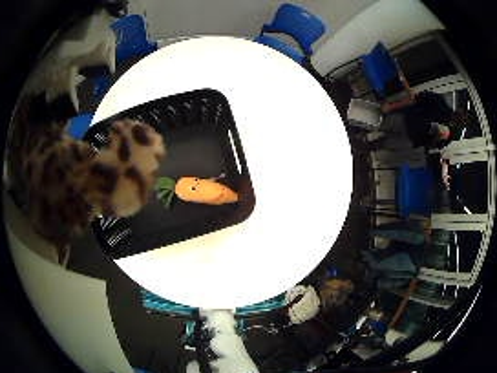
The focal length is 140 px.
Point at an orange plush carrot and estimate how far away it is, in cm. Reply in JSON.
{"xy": [192, 189], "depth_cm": 30.4}
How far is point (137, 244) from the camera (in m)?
0.223
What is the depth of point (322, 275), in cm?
111.6
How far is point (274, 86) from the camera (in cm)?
44.9
